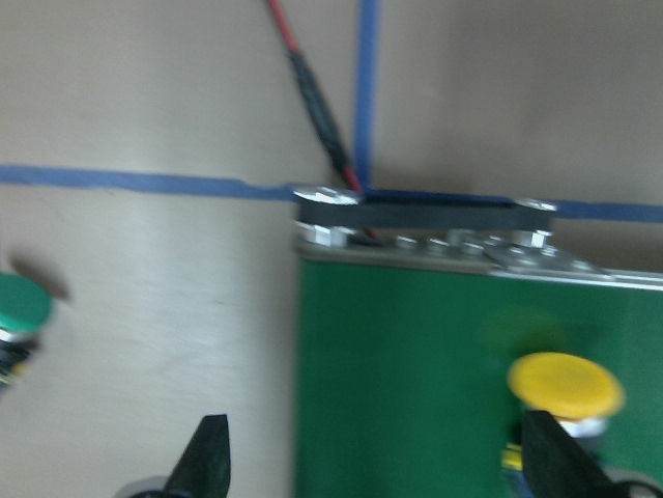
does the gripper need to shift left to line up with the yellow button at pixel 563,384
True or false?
False
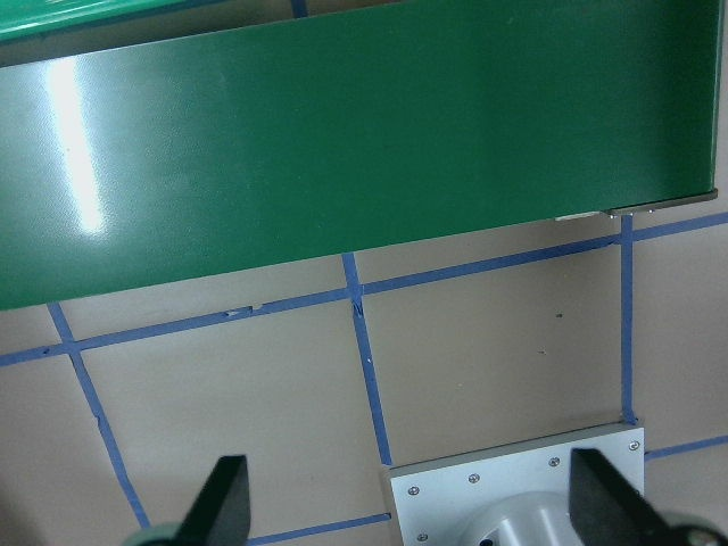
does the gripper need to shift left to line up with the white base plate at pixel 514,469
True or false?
False
